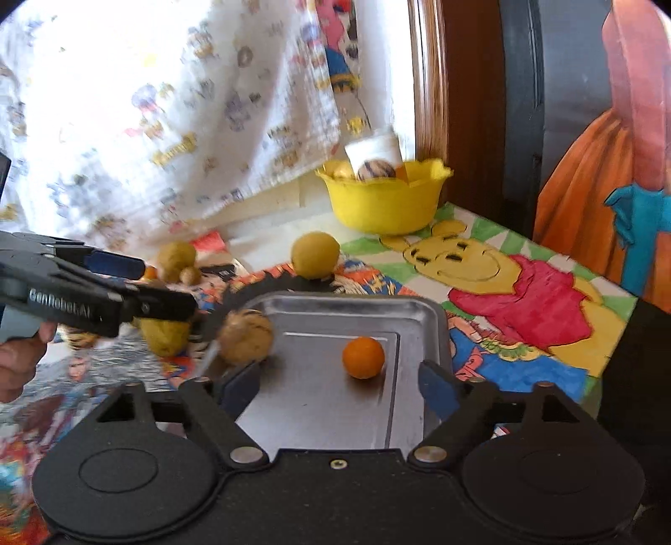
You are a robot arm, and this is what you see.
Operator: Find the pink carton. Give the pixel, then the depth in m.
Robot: Not in the image
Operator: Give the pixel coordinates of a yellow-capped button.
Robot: Not in frame
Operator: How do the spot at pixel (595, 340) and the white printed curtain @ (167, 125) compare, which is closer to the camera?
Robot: spot at pixel (595, 340)
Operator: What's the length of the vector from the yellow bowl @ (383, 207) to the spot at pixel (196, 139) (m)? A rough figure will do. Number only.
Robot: 0.28
